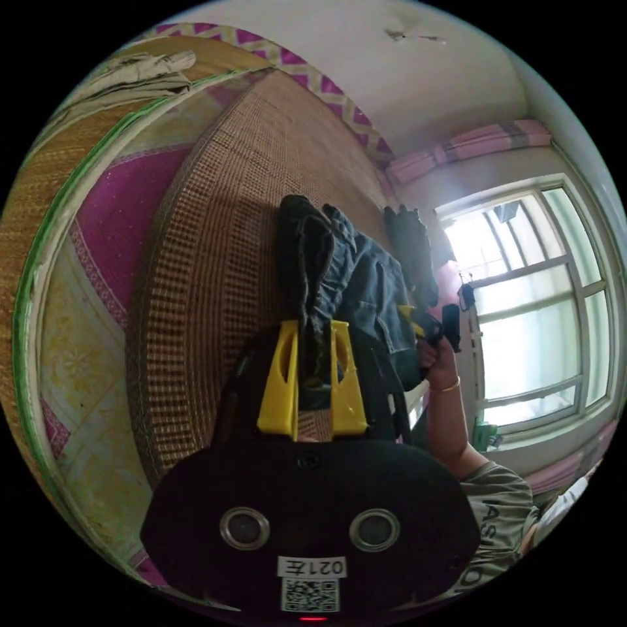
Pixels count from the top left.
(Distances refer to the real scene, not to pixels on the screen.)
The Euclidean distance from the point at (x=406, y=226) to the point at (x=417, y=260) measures 16.8 centimeters.
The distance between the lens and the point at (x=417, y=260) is 69.2 centimeters.
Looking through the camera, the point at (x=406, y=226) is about 71.0 centimeters away.
